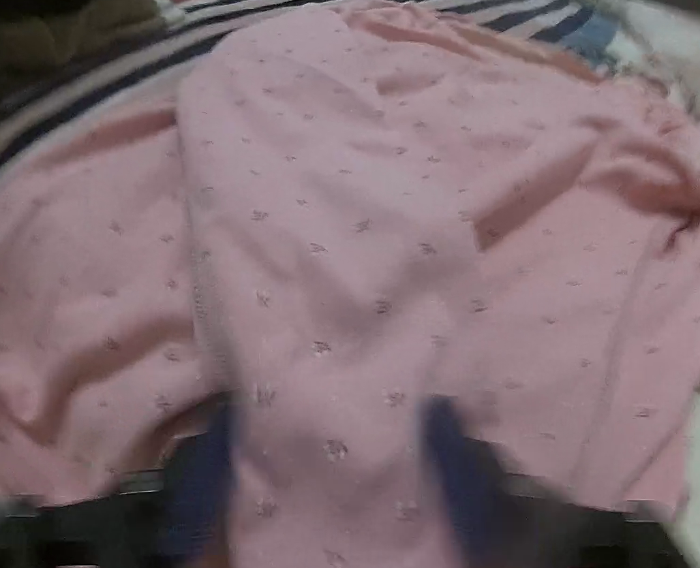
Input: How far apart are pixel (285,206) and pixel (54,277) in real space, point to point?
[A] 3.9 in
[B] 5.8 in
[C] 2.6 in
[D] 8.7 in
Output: [A] 3.9 in
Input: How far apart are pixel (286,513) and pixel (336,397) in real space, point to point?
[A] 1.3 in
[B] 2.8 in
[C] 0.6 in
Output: [A] 1.3 in
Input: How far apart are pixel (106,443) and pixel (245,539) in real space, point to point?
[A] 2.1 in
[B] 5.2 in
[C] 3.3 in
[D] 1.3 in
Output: [A] 2.1 in
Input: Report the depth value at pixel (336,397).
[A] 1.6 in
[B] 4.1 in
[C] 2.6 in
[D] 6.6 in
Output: [B] 4.1 in
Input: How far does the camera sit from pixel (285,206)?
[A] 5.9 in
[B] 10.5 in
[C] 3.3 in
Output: [A] 5.9 in
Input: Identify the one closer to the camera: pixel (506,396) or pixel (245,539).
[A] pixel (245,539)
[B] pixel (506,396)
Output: [A] pixel (245,539)
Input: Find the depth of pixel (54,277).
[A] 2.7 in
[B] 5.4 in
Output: [B] 5.4 in
